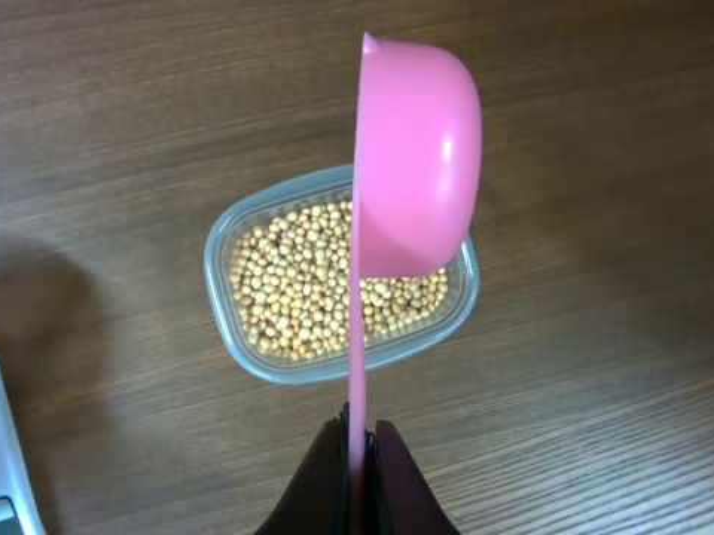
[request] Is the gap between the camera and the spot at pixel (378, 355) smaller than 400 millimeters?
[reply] yes
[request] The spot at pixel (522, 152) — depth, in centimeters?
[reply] around 38.4 centimeters
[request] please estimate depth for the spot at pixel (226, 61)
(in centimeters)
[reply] around 36.7 centimeters
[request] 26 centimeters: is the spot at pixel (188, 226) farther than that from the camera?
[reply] yes
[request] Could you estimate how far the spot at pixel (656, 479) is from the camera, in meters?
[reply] around 0.375 meters
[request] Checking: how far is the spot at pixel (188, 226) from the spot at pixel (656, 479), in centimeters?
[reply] around 41.1 centimeters
